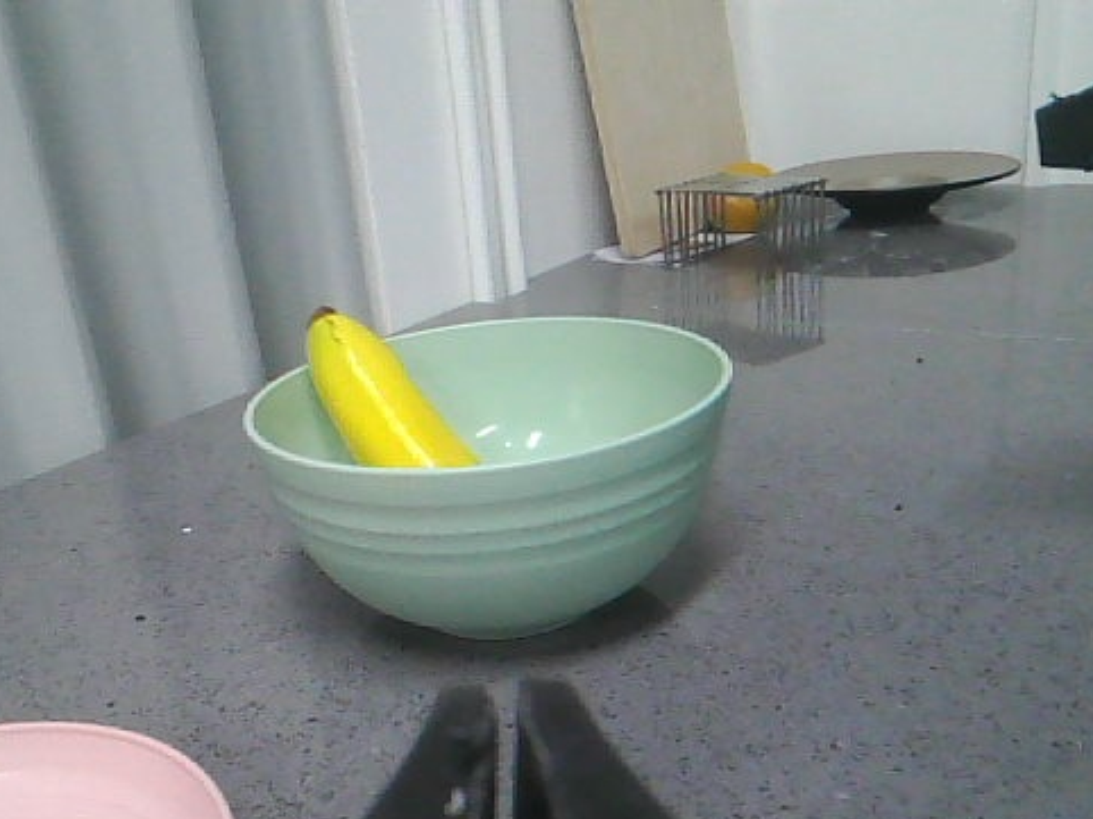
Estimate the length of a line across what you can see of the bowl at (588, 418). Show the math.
Physical size ≈ 16.1 cm
Opposite edges: (283, 506), (712, 453)
Size in the image = √((712 − 283)² + (506 − 453)²) = 432 px
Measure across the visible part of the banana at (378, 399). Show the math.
Physical size ≈ 4.0 cm
Opposite edges: (338, 430), (409, 377)
Size in the image = √((409 − 338)² + (430 − 377)²) = 89 px
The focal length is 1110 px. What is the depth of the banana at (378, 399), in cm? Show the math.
Distance from the camera = focal length × physical size / size in the image = 1110 × 4.0 / 89 = 49.9 cm
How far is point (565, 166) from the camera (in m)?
1.076
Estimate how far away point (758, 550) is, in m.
0.517
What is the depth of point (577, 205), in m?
1.100
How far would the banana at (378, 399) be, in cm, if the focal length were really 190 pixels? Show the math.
Distance from the camera = focal length × physical size / size in the image = 190 × 4.0 / 89 = 8.5 cm
